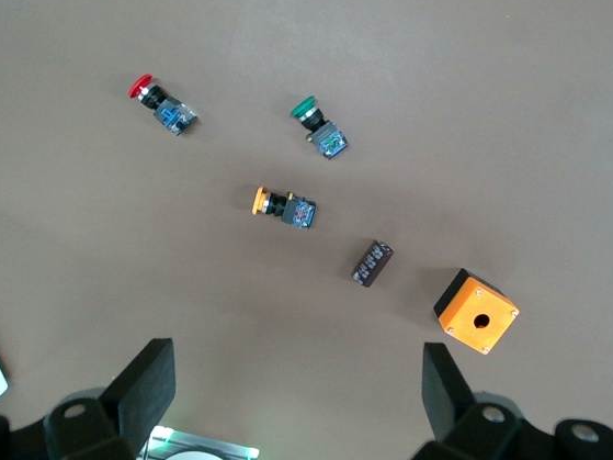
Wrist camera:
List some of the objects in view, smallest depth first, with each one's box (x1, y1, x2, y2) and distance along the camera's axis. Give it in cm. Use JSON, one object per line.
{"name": "yellow push button switch", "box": [434, 269, 519, 355], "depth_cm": 56.1}
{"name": "black rectangular block", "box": [352, 240, 394, 288], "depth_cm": 58.2}

